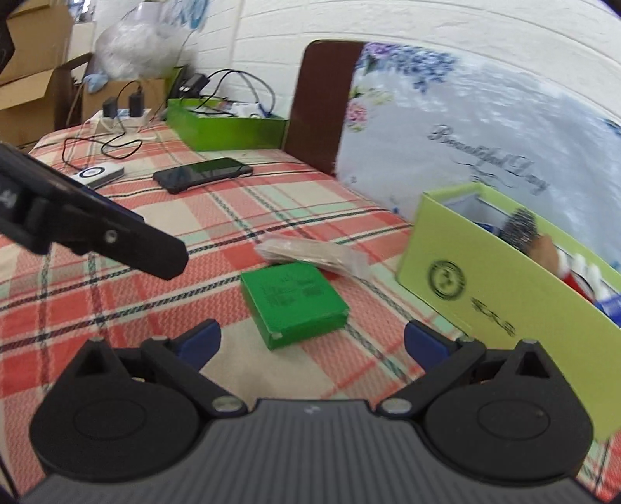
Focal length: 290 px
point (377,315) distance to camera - 8.8 inches
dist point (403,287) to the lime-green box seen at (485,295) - 3.2 inches
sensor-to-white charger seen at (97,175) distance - 12.6 inches
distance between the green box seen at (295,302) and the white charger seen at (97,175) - 13.8 inches
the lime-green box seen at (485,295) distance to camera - 7.7 inches
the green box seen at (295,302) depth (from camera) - 7.7 inches
